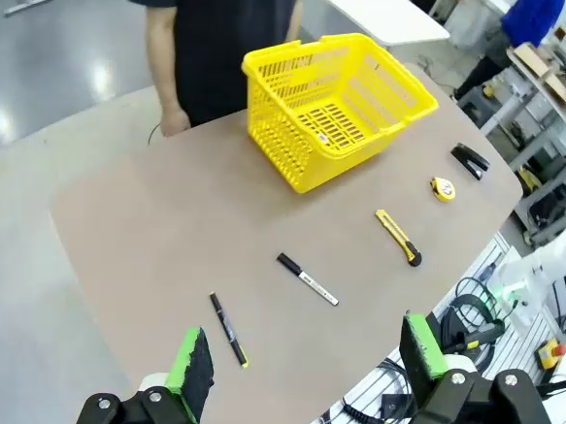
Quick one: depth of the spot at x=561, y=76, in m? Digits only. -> 1.764
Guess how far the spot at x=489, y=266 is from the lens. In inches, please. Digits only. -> 37.0
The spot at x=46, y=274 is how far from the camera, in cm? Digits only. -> 123.7
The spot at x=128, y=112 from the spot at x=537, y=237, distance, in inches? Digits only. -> 110.0
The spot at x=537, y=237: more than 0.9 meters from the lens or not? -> Yes
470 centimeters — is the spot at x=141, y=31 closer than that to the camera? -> Yes
